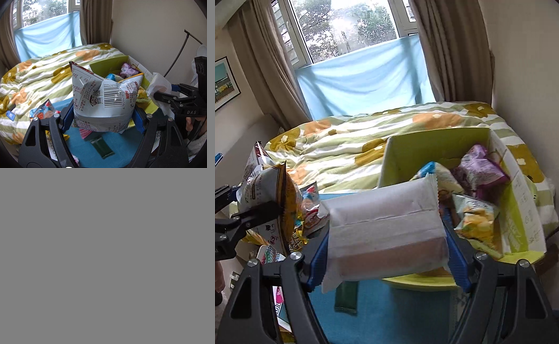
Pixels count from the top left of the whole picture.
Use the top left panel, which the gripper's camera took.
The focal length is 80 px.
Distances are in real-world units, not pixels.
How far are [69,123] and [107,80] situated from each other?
7.2 centimetres

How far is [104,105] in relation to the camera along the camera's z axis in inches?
3.31

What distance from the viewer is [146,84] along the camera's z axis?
0.372m

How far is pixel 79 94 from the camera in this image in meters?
0.087

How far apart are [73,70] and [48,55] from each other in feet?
4.327

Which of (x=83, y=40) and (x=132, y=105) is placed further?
(x=83, y=40)

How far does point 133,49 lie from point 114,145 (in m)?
1.117

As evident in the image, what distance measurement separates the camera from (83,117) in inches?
3.14

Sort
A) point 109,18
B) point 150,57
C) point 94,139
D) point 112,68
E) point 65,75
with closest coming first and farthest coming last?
point 94,139, point 112,68, point 65,75, point 150,57, point 109,18

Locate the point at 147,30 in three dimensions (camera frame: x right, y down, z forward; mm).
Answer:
(510, -578, 697)

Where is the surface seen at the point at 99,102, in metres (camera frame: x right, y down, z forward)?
(-0.005, 0.025, 0.087)

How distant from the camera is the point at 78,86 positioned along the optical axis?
0.295ft

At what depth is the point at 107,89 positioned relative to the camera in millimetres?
93

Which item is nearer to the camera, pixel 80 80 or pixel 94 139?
pixel 80 80

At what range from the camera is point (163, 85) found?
167mm

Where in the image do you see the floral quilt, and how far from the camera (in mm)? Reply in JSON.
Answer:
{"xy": [39, 72], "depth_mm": 688}

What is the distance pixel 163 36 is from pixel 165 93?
30.58 inches

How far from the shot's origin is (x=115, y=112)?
79mm
